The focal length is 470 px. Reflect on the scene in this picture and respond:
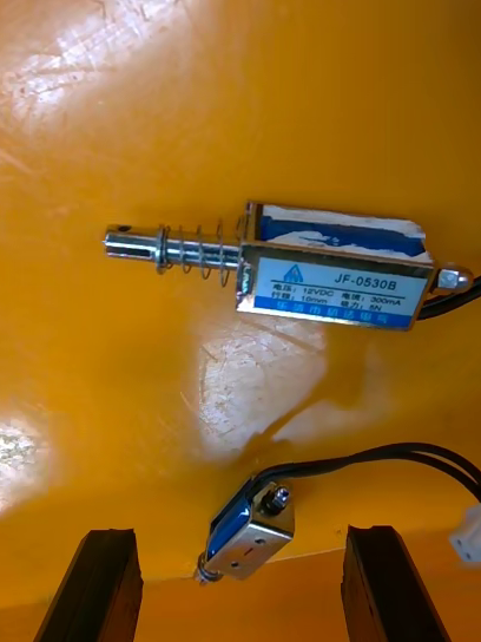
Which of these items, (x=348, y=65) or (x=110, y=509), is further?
(x=110, y=509)

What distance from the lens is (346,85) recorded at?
71mm

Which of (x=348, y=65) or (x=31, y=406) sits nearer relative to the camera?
(x=348, y=65)

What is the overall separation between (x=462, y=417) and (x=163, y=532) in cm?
9.9

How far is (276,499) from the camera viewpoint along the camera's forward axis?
121 millimetres

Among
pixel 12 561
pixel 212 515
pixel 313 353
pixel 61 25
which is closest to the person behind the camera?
pixel 61 25

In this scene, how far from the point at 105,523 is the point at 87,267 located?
0.096 m

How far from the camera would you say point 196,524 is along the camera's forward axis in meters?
0.146

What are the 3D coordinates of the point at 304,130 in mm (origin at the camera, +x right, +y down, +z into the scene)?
(10, -31, 75)

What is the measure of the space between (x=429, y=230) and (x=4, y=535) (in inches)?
6.45

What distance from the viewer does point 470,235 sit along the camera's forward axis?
8.4 centimetres

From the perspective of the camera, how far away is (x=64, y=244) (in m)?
0.090

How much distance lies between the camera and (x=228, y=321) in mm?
99

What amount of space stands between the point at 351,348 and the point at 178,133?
56 millimetres

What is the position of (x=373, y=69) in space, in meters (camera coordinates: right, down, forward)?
(0.020, -0.038, 0.069)

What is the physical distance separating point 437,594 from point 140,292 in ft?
0.394

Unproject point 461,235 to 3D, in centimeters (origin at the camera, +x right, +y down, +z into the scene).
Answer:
(4.0, -1.6, 8.4)

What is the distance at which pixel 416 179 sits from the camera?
0.079m

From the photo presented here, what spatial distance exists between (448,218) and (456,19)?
0.031 metres

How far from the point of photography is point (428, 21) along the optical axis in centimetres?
6.6

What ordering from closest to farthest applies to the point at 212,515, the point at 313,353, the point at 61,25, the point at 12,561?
the point at 61,25, the point at 313,353, the point at 212,515, the point at 12,561

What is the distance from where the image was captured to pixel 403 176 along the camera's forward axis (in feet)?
0.257

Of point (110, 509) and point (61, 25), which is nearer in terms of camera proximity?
point (61, 25)
